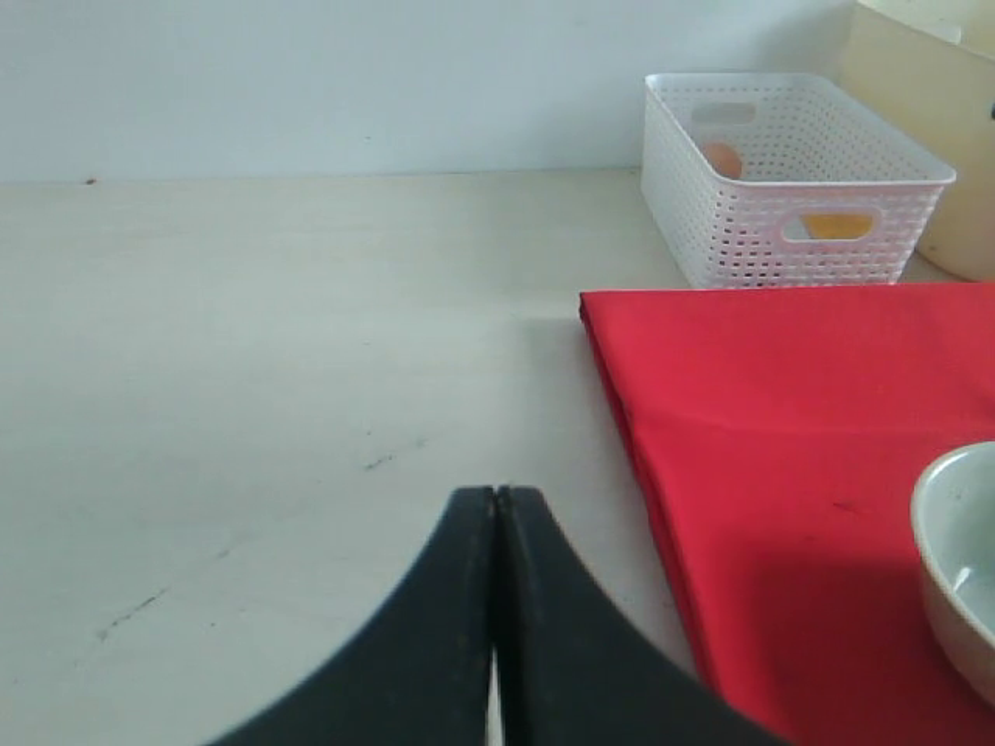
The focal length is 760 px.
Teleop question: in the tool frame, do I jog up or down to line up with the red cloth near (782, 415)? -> down
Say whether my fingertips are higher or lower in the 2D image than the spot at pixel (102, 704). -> higher
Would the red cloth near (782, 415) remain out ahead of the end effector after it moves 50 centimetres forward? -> no
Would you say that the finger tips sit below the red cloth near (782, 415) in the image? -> yes
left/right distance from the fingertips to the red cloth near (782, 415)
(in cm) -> right by 14.5 centimetres
